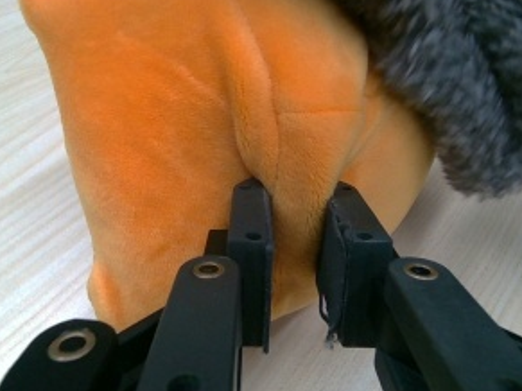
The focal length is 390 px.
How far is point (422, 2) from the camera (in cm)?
9.2
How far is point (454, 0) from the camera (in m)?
0.094
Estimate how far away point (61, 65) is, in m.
0.092
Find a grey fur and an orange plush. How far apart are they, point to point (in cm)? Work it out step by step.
Grey fur: at (508, 61), depth: about 10.0 cm
Orange plush: at (219, 88), depth: about 8.7 cm
Offset across the image: about 7.4 cm
Depth offset = 10.0 - 8.7 = 1.3 cm
Total distance = sqrt(offset across the image^2 + depth offset^2) = sqrt(7.4^2 + 1.3^2) = 7.5 cm
